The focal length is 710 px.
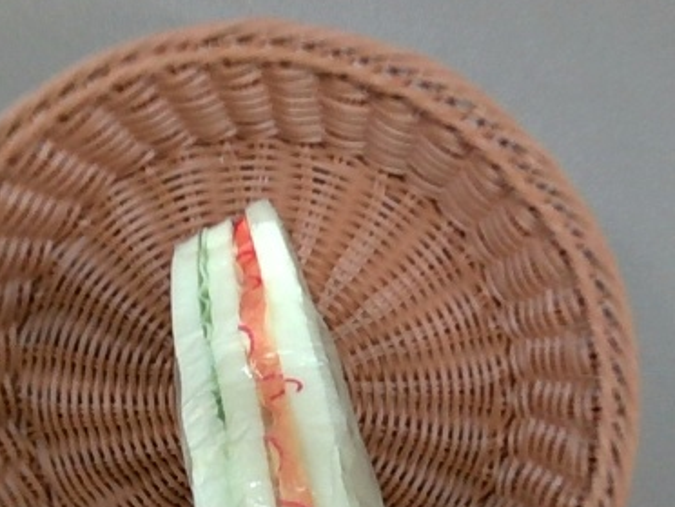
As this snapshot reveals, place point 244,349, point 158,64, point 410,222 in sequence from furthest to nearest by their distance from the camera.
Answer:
point 410,222 > point 158,64 > point 244,349

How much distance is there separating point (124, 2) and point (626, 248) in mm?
247

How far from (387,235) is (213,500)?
0.460 feet

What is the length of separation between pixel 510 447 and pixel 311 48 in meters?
0.19

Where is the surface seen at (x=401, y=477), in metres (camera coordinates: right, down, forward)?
(0.029, 0.099, 0.307)

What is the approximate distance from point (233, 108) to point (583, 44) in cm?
15.6

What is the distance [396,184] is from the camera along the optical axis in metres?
0.30

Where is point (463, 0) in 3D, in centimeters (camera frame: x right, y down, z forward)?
(5.4, -10.9, 31.4)

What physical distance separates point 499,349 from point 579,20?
0.482ft

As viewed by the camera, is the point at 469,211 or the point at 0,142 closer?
the point at 0,142

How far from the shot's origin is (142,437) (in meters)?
0.30

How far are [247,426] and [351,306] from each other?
9.8cm

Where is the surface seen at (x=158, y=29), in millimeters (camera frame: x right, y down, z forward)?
(-78, -97, 311)

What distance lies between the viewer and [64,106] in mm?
256

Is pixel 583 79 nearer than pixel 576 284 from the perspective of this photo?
No

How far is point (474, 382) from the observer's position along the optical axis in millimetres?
305

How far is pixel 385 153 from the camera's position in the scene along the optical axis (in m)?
0.29

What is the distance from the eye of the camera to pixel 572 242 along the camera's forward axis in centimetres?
25.9

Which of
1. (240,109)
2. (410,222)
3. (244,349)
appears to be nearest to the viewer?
(244,349)

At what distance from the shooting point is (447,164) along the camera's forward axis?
11.01 inches

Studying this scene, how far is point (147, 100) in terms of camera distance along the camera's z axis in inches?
10.62

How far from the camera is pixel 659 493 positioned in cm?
32.7
